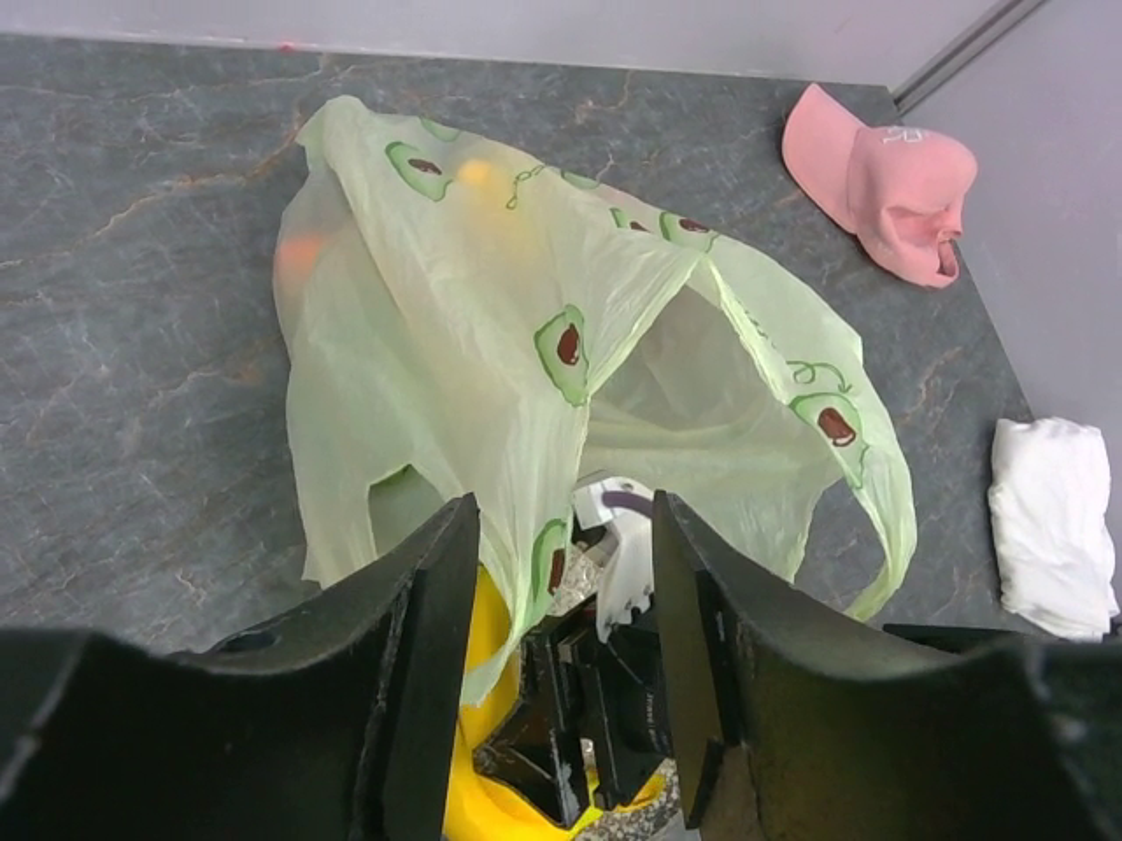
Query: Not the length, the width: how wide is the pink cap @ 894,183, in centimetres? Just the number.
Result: 12.1
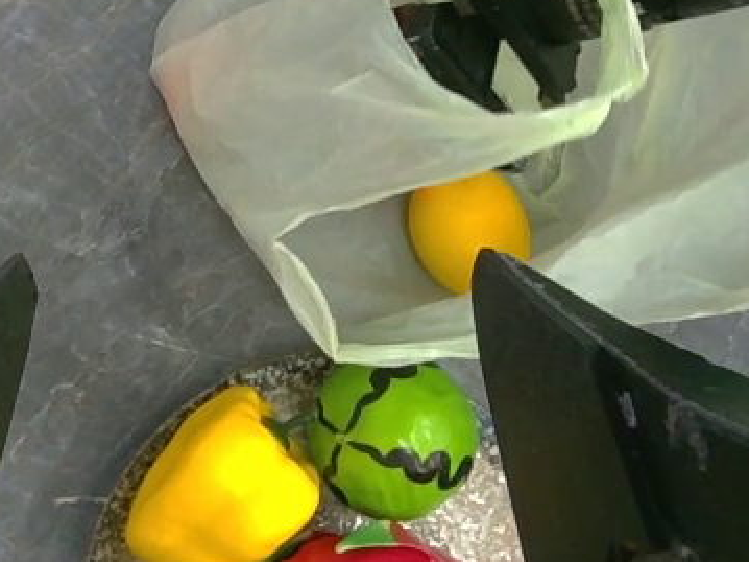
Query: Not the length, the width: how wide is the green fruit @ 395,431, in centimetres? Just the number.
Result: 8.1
